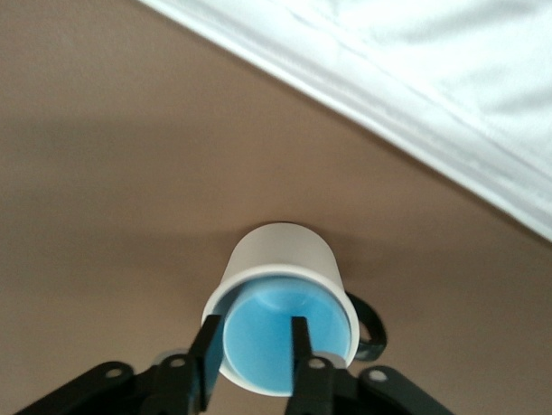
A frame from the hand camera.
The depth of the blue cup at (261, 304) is 21.1 centimeters.
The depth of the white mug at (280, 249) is 22.1 centimeters.
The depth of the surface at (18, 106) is 26.0 centimeters.
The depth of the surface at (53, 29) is 24.2 centimeters.
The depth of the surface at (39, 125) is 26.4 centimeters.
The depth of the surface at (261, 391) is 20.8 centimeters.
